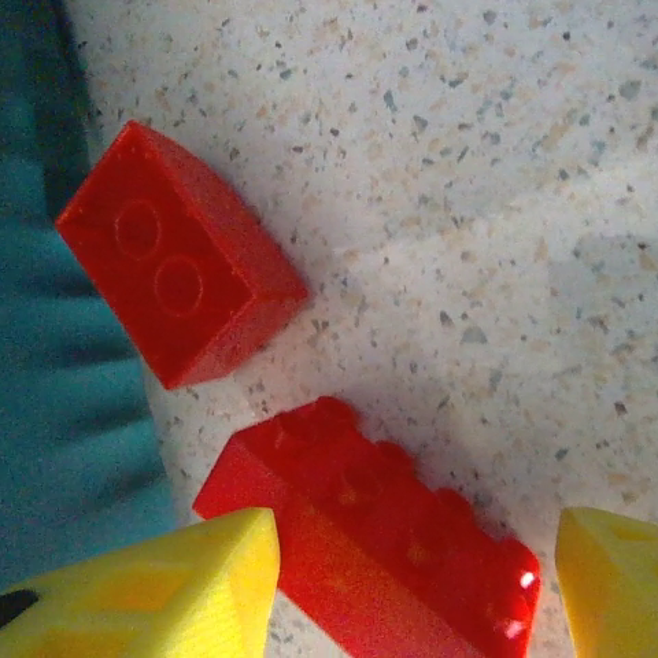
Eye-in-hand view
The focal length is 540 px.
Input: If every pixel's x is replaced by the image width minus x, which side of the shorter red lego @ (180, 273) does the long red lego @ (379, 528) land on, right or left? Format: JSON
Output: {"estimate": "left"}
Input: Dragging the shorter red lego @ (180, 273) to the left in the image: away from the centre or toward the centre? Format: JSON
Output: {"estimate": "away from the centre"}
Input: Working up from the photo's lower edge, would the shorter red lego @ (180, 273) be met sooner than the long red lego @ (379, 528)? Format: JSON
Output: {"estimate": "no"}
